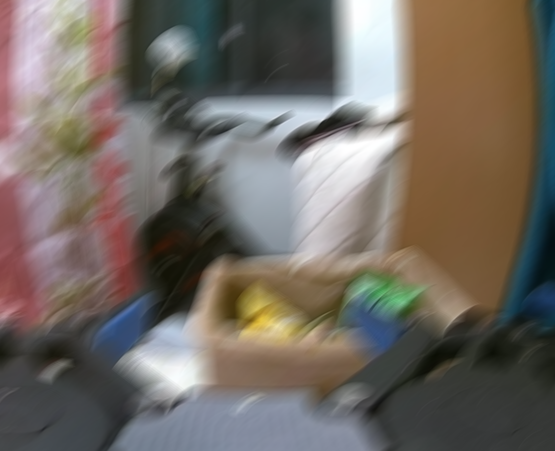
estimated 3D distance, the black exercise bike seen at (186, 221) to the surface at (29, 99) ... 767 millimeters.
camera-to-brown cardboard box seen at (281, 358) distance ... 302 millimeters.
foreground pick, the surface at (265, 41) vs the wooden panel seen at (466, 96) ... The wooden panel seen at (466, 96).
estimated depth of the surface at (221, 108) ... 1475 millimeters.
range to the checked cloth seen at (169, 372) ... 543 millimeters.
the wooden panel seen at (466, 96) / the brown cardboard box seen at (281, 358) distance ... 609 millimeters.
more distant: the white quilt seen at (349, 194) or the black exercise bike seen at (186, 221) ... The black exercise bike.
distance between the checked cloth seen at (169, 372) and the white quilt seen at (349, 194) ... 597 millimeters.
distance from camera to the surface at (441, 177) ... 641 millimeters.
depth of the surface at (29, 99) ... 673 millimeters.
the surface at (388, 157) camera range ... 864 millimeters.
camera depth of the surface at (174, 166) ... 1298 millimeters.
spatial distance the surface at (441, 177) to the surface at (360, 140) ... 306 millimeters.
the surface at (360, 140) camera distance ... 890 millimeters.
